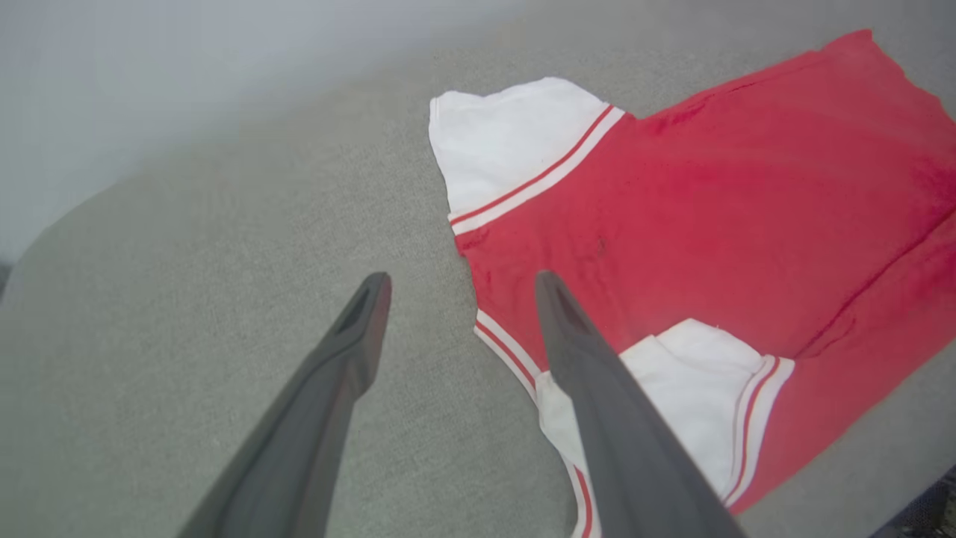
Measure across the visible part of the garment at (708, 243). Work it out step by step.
Actual size ≈ 30.6 cm
Endpoints: (687, 98), (747, 507)
Size in pixels = √((747 - 687)² + (507 - 98)²) = 413 px
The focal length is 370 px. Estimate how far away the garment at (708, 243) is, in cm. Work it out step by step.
Distance = focal length × actual size / size in pixels = 370 × 30.6 / 413 = 27.4 cm
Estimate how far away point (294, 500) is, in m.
0.057
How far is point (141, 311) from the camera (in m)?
0.279
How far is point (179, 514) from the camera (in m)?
0.222
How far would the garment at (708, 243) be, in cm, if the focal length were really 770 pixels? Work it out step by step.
Distance = focal length × actual size / size in pixels = 770 × 30.6 / 413 = 57.1 cm
